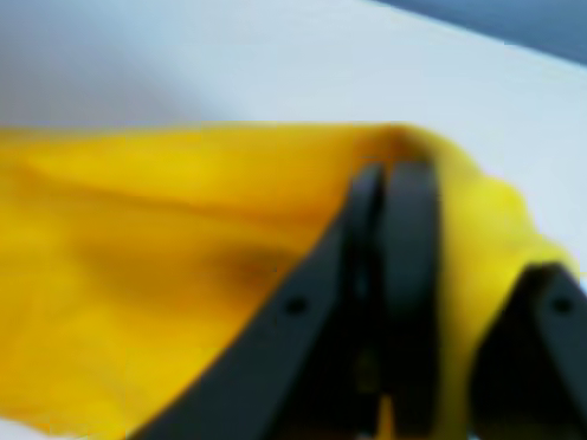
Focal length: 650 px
> What's the z-distance of the point at (133, 25) from the camera?
a. 513 millimeters b. 233 millimeters c. 106 millimeters
a
> What's the as-the-crow-flies distance from the point at (491, 105) to the point at (136, 107)?
a. 119 millimeters b. 256 millimeters c. 55 millimeters d. 549 millimeters
b
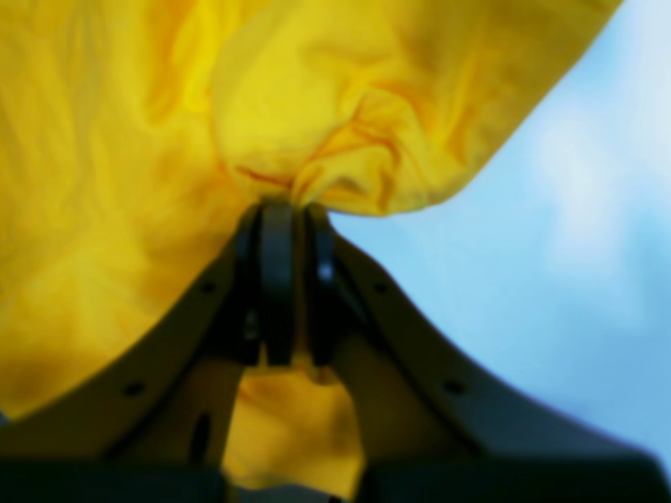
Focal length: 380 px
> What's the z-distance of the point at (444, 150) from the camera?
a. 18 millimeters b. 34 millimeters c. 124 millimeters d. 65 millimeters
c
> What's the as-the-crow-flies distance from the point at (279, 53) to the point at (186, 375)?
a. 60 millimeters b. 101 millimeters c. 170 millimeters d. 35 millimeters
b
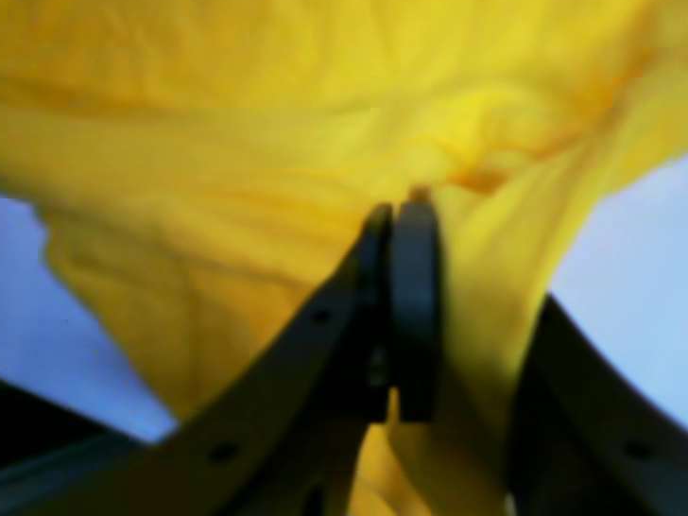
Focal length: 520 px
> What's the z-distance of the point at (288, 437) from the camera?
a. 225 millimeters b. 34 millimeters c. 63 millimeters d. 119 millimeters
c
> What's the as-the-crow-flies distance from the point at (574, 37) to the point at (655, 163)?
a. 48 millimeters b. 86 millimeters
a
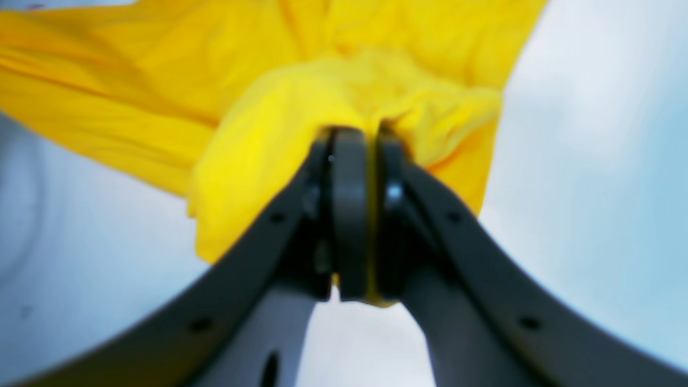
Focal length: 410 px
> What's the z-distance of the point at (555, 162) from the camera?
a. 257 millimeters b. 131 millimeters
a
> What's the as-the-crow-flies distance from the point at (12, 125) to the point at (525, 75)?
a. 466 millimeters b. 663 millimeters
b
